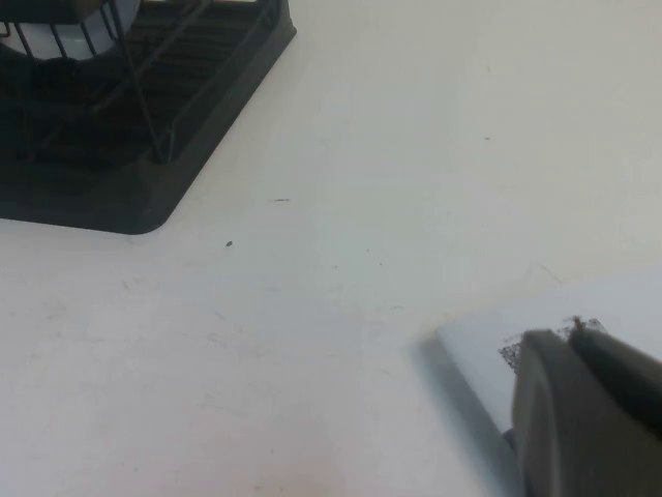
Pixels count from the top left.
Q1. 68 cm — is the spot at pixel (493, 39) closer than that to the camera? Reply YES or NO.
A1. YES

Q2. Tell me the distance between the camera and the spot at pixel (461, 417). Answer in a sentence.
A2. The z-distance from the camera to the spot at pixel (461, 417) is 24.9 cm.

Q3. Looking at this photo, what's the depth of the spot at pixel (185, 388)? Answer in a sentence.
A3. From the lens, the spot at pixel (185, 388) is about 27.0 cm away.

